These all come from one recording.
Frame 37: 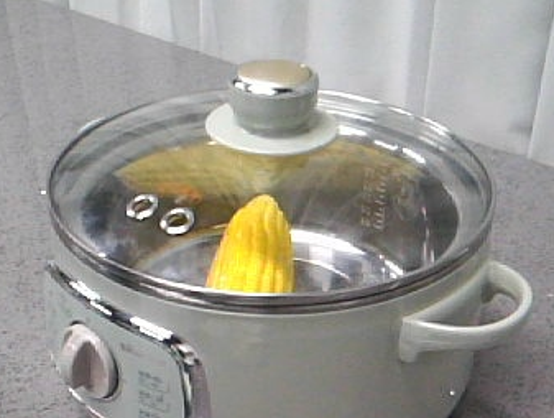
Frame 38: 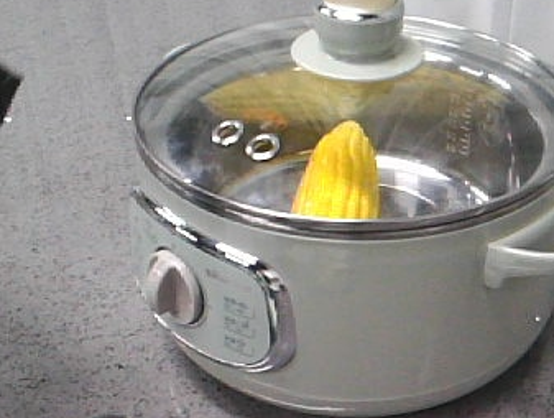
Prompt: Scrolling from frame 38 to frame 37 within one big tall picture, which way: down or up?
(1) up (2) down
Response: (1)

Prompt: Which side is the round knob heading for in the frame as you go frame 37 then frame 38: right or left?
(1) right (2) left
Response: (1)

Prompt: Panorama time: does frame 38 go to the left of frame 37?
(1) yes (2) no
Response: (1)

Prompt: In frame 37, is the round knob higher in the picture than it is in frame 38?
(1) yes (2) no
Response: (2)

